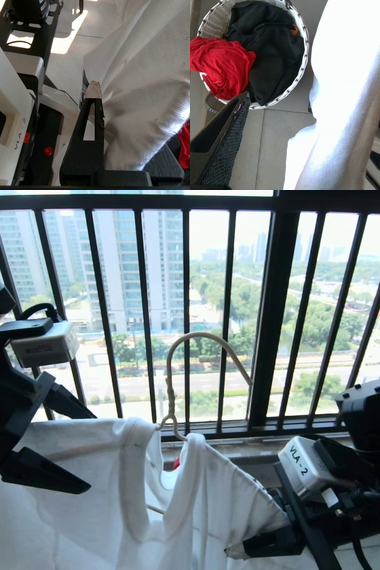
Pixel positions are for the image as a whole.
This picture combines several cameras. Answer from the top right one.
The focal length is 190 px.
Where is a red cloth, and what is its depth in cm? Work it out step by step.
Pixel: (217, 64)
Edges: (196, 36), (246, 86)
Size in pixels = √((246 - 196)² + (86 - 36)²) = 71 px
Actual size ≈ 23.1 cm
Distance from the camera = focal length · actual size / size in pixels = 190 · 23.1 / 71 = 61.8 cm
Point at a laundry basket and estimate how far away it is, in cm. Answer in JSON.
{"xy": [302, 58], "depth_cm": 62.4}
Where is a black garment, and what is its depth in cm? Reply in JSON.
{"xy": [273, 52], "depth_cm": 63.1}
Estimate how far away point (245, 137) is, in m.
0.943
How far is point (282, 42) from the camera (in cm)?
63.7
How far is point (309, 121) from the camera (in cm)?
95.0
